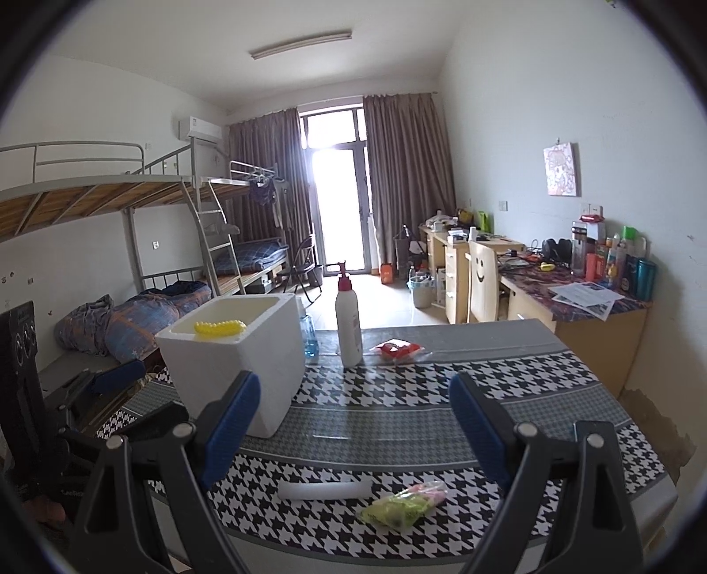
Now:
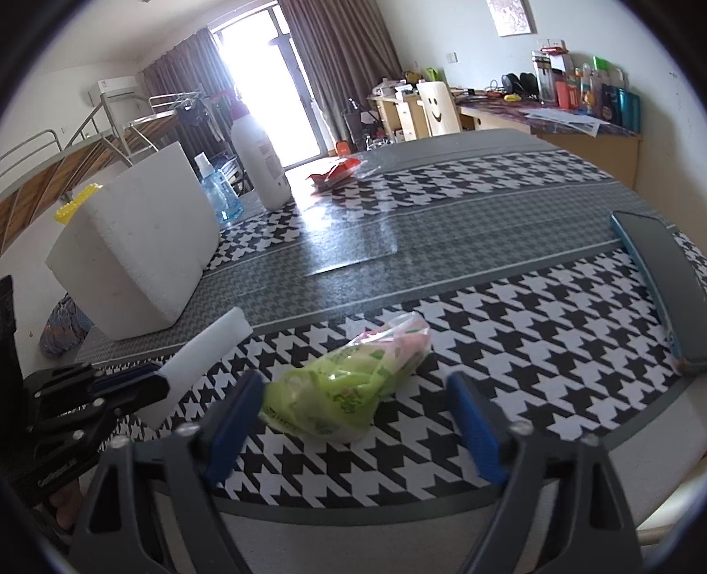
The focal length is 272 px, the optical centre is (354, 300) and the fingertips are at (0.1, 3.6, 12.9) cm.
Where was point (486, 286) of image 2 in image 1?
[479, 468]
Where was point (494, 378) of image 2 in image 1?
[471, 513]
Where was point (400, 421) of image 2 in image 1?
[425, 525]
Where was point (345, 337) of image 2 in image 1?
[402, 484]
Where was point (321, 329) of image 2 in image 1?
[388, 476]
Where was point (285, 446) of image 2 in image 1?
[365, 530]
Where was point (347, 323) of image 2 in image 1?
[403, 476]
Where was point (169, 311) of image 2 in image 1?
[271, 429]
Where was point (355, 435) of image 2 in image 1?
[404, 528]
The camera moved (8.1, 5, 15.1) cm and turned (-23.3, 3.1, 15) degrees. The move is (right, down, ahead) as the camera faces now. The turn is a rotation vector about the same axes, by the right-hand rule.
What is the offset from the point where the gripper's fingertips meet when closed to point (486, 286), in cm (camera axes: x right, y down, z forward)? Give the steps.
Match in image 1: (479, 468)
Lens distortion: too large to triangulate
Depth by eye ≈ 15.6 cm
Right of the camera ≈ 8.3 cm
Down from the camera ≈ -0.9 cm
From the fingertips = (right, down, depth) − fingertips = (8.3, -0.9, 15.6) − (0.1, 3.6, 12.9) = (8.2, -4.5, 2.7) cm
Between the fingers? no
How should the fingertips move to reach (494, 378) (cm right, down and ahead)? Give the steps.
Match in image 1: (471, 513)
Lens distortion: too large to triangulate
Depth by eye ≈ 11.5 cm
Right of the camera ≈ 6.8 cm
Down from the camera ≈ 3.8 cm
From the fingertips = (right, down, depth) − fingertips = (6.8, 3.8, 11.5) − (0.1, 3.6, 12.9) = (6.7, 0.2, -1.4) cm
Between the fingers? no
